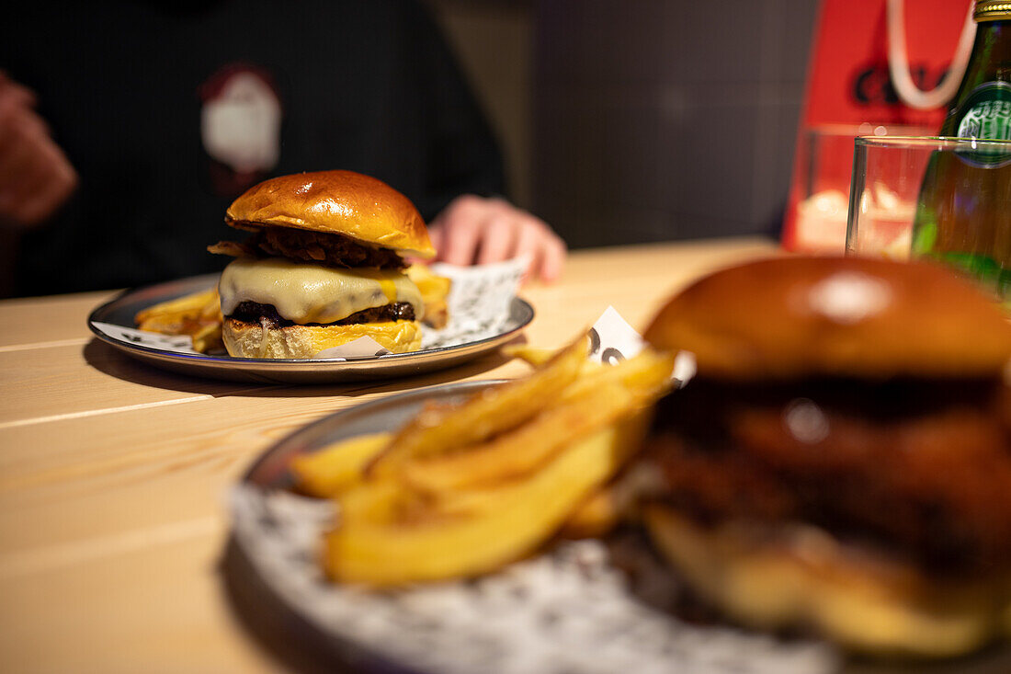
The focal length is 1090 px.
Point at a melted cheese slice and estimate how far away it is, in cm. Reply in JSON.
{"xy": [312, 290], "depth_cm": 53.0}
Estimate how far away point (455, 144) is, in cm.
116.0
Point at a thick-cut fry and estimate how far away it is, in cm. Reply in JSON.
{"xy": [481, 530], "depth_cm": 32.0}
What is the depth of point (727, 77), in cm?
115.0
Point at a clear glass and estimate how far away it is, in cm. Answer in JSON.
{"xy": [829, 181], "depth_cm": 83.5}
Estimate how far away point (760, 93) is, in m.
1.104
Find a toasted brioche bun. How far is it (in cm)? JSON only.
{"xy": [335, 210], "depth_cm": 52.0}
